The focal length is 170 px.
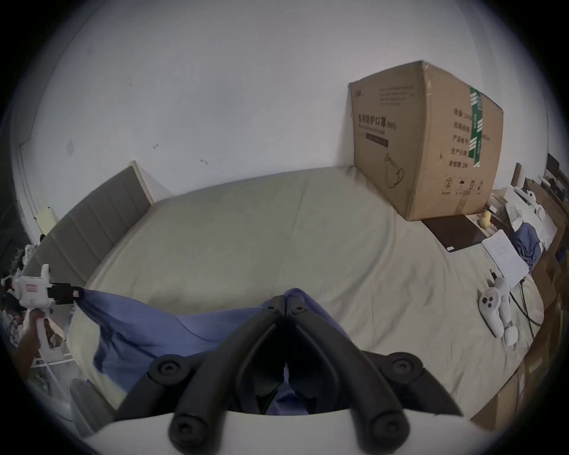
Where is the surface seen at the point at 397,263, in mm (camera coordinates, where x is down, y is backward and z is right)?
(86, -347, 277)

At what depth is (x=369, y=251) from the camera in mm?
394

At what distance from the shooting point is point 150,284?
408 millimetres

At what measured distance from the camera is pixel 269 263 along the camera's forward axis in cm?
42.2

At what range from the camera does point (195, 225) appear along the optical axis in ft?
2.11

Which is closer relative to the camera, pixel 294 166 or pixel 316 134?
pixel 316 134

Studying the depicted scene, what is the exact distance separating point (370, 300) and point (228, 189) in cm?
85.3

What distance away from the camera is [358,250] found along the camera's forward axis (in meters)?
0.41

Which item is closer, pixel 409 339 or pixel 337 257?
pixel 409 339

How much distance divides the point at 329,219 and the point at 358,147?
1.861 feet

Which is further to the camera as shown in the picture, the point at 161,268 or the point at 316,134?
the point at 316,134

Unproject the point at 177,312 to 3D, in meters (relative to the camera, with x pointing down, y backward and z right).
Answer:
(0.209, -0.329, -0.263)

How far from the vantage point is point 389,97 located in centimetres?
38.4

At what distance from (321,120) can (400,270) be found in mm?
847

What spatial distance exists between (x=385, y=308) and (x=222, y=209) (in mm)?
683

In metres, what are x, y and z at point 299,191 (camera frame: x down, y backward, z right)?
(-0.158, -0.720, 0.067)

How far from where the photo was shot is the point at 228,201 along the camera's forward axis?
76.0cm

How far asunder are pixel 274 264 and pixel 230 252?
0.15 meters

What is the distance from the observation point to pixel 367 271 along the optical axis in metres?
0.35

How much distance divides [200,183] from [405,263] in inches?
45.80

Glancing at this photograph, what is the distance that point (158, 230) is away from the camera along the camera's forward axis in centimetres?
67.3

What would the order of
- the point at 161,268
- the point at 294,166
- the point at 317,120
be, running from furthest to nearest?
1. the point at 294,166
2. the point at 317,120
3. the point at 161,268

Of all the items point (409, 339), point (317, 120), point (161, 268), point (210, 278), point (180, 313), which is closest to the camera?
point (409, 339)
